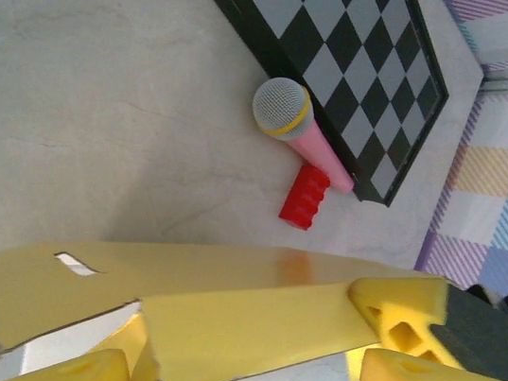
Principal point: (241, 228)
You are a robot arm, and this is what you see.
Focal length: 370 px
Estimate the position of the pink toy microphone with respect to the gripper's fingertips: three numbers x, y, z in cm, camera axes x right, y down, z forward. (3.5, -13.3, 22.2)
